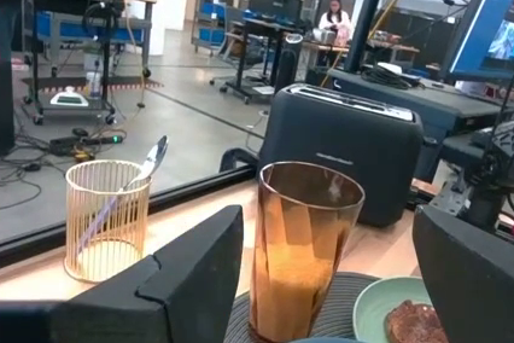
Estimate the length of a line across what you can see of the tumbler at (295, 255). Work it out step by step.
Real size ~ 7.3 cm
Endpoints: (253, 252), (340, 259)
Size in pixels = sqrt((340 - 253)**2 + (259 - 252)**2) = 87 px
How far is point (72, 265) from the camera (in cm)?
39.1
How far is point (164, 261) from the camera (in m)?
0.072
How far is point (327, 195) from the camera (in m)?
0.363
